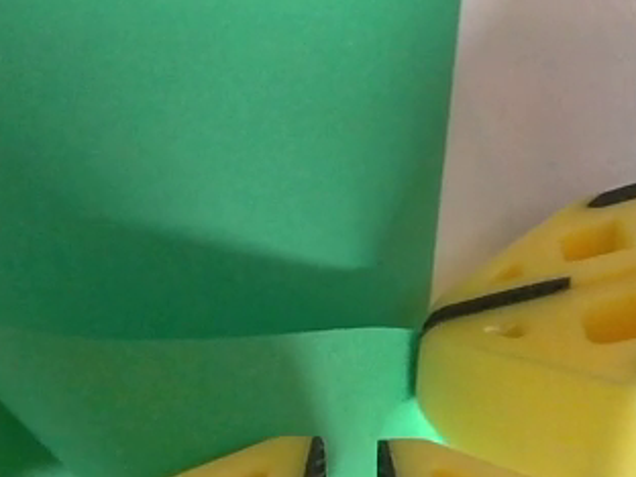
Where along the depth axis is the point at (257, 402), counting from the camera?
Options: 208mm | 112mm | 384mm
112mm
Where along the depth axis is the point at (135, 239), counting from the camera?
Options: 64mm | 104mm | 171mm
104mm
Where along the depth axis is the point at (17, 76), counting from the camera?
Options: 189mm | 91mm
91mm
Where along the depth axis is the point at (210, 104), counting from the camera?
Options: 108mm | 185mm
108mm
Where along the depth axis is the point at (520, 451), counting from the camera?
Options: 215mm | 110mm
110mm
